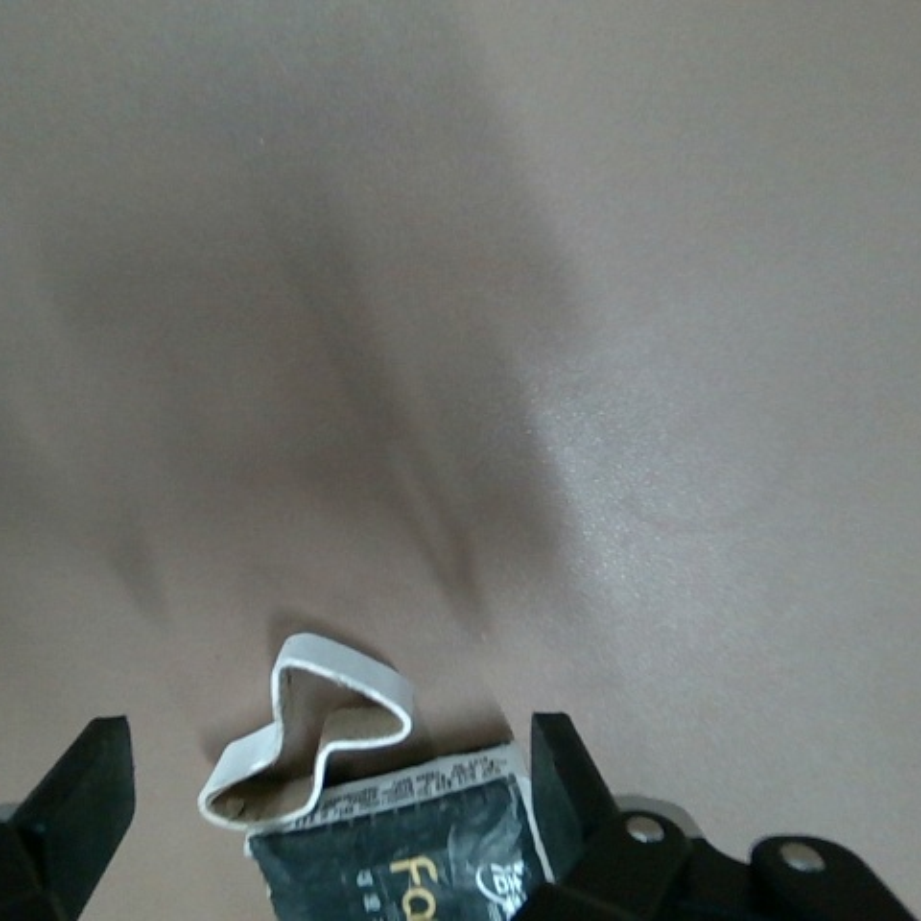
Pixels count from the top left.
From the end effector fingertips to the pale curled scrap at (x=309, y=720) it is 4.5 cm.
Relative to the jaws, the side-to-side position of the black printed packet at (x=396, y=852) is 1.5 cm to the right.
Looking down the gripper's axis, the fingertips are behind the black printed packet at (x=396, y=852) by 1.7 cm.
